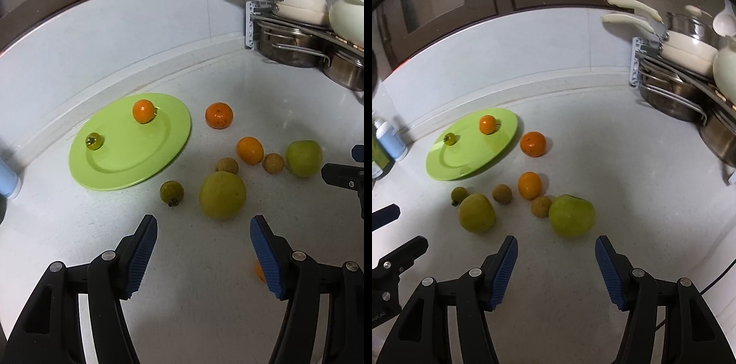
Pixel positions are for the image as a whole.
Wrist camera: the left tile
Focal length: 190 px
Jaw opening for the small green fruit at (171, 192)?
The true width of the small green fruit at (171, 192) is 2.8 cm.

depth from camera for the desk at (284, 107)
From the viewpoint of this photo, the desk at (284, 107) is 32.5 cm away.

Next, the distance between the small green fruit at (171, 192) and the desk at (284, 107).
Measured in 3D, the distance from the small green fruit at (171, 192) to the desk at (284, 107) is 26.0 cm.

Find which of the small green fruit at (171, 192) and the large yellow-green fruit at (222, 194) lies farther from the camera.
Comparing the large yellow-green fruit at (222, 194) and the small green fruit at (171, 192), the more distant object is the small green fruit.

